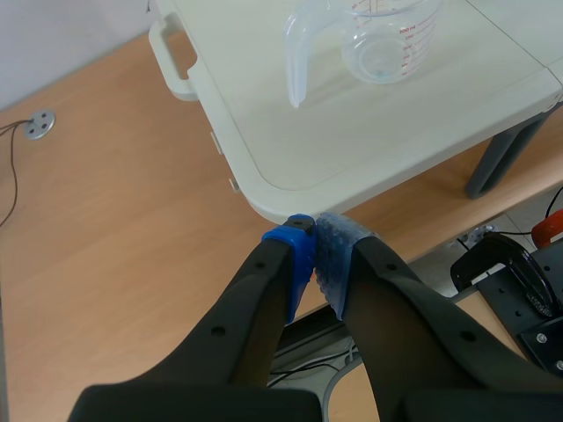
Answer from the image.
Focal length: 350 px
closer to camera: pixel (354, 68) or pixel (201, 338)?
pixel (201, 338)
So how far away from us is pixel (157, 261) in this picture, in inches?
roughly 21.7 inches
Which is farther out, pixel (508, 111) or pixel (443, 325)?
pixel (508, 111)
